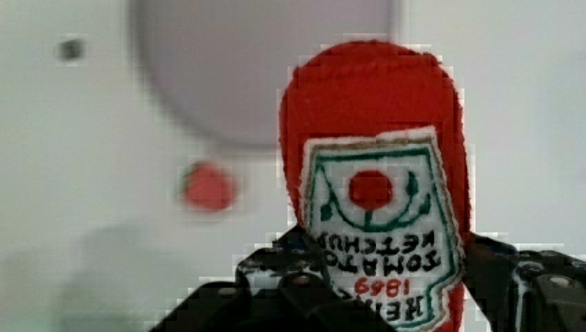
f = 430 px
Q: What's the z-distance of the ketchup at x=373, y=139 from the camera? (Unit: mm)
A: 137 millimeters.
Q: The point at x=145, y=179 is how far from the camera? (Unit: mm)
A: 419 millimeters.
Q: For this photo, is the point at x=14, y=213 or the point at x=416, y=223 closer to the camera?
A: The point at x=416, y=223.
Q: For the log: distance between the ketchup at x=373, y=139 and the point at x=22, y=209? (Unit: mm)
A: 411 millimeters.
Q: depth of the point at x=29, y=267 relative to the point at x=357, y=176, how much more
(Unit: mm)
A: 275 millimeters.
